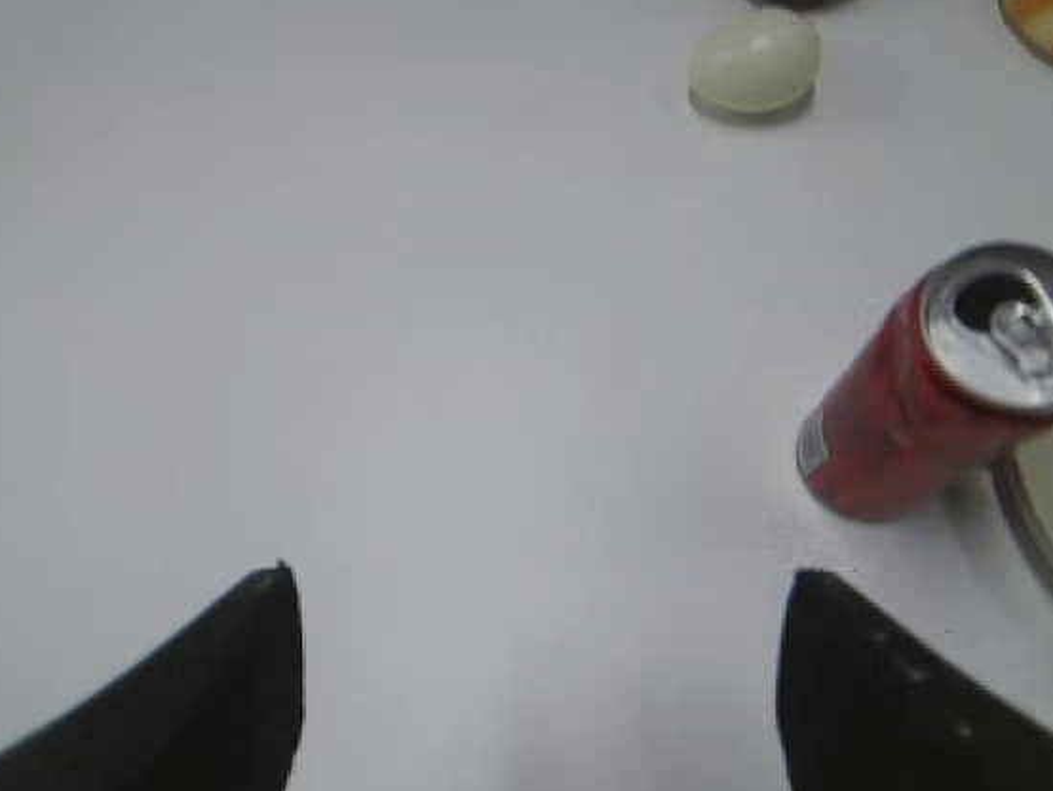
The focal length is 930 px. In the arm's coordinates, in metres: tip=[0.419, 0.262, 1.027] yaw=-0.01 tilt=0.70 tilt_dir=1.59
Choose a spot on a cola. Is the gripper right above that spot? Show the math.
Cola: at (909, 407)
Going straight down, the gripper lands at: (543, 689)
Offset right in the picture ≈ 0.106 m
Offset up in the picture ≈ 0.076 m
Picture right, in the arm's axes = (cos(yaw), sin(yaw)) = (cos(-0.01), sin(-0.01)) = (1.000, -0.010)
Picture up, in the arm's axes = (-sin(yaw), cos(yaw)) = (0.010, 1.000)
Move = offset right × picture right + offset up × picture up = 0.106 × (1.000, -0.010) + 0.076 × (0.010, 1.000) = (0.107, 0.075) m
Goal = tip + move = (0.419, 0.262) + (0.107, 0.075) = (0.526, 0.337) m
Distance to move = √(0.107² + 0.075²) = 0.131 m
Lined up (within 0.02 m)? 0.131 ≥ 0.02, so no
